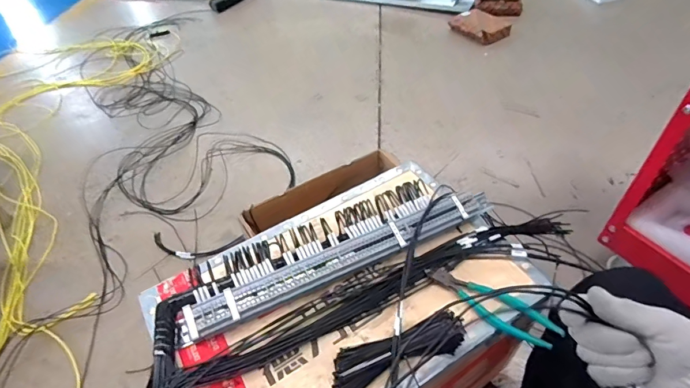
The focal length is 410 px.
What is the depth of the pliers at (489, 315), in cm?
54.5
